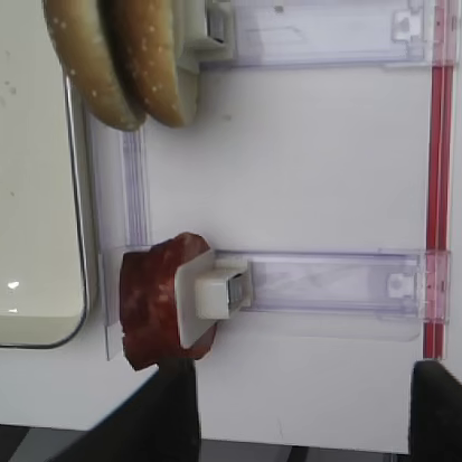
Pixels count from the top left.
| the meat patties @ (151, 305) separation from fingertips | 5.9 in |
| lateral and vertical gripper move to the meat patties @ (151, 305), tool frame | 2.7 in left and 1.6 in down |
